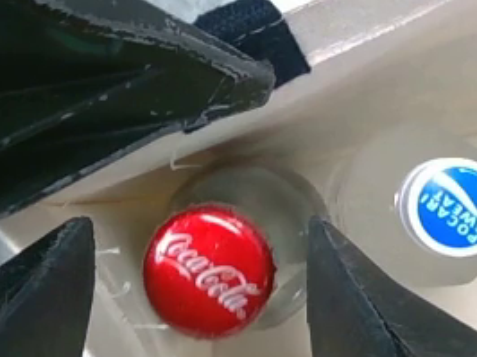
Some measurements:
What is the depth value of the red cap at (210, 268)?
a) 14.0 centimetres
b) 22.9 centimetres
a
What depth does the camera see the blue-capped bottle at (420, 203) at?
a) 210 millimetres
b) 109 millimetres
a
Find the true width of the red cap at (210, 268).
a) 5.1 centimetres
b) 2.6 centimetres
b
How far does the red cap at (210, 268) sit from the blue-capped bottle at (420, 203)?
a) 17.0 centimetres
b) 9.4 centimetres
b
